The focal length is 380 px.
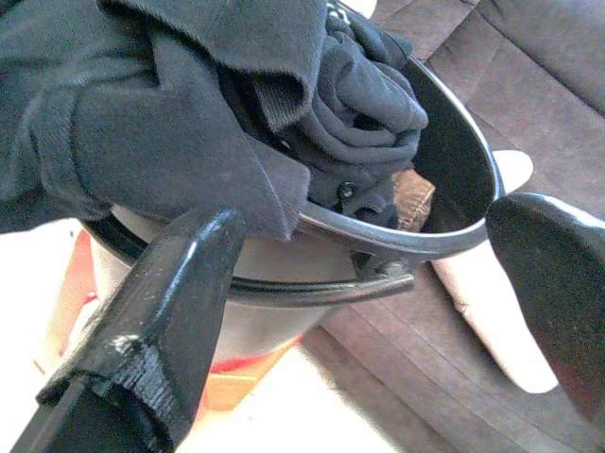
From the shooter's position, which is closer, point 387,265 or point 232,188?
point 232,188

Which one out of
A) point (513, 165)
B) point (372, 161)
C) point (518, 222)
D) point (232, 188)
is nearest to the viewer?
point (518, 222)

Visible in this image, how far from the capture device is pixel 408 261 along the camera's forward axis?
18.4 centimetres

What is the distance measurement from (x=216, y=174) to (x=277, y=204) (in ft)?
0.068

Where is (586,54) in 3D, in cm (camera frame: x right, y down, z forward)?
(62.6, -37.9, 84.9)

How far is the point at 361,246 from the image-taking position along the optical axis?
0.159 m

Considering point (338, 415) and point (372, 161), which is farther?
point (338, 415)

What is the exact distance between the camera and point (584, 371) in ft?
0.237

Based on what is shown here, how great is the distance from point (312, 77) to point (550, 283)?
0.300ft

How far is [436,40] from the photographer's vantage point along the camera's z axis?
3.083 feet

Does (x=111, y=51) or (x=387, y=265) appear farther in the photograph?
(x=387, y=265)

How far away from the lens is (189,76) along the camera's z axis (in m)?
0.114

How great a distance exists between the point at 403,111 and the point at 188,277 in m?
0.188

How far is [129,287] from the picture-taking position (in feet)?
0.212

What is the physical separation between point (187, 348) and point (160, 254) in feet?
0.058

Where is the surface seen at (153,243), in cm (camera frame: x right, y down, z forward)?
(-3.0, 0.4, 7.5)

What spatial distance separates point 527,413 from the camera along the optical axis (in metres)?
0.621

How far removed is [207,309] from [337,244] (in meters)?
0.092

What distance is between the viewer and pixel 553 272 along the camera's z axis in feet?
0.260

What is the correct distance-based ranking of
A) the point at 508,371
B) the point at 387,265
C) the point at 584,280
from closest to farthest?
the point at 584,280 → the point at 387,265 → the point at 508,371

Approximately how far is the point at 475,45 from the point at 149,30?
3.296 ft

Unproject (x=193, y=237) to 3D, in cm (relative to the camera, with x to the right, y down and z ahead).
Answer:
(-2.2, 0.3, 7.5)

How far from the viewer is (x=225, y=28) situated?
121mm
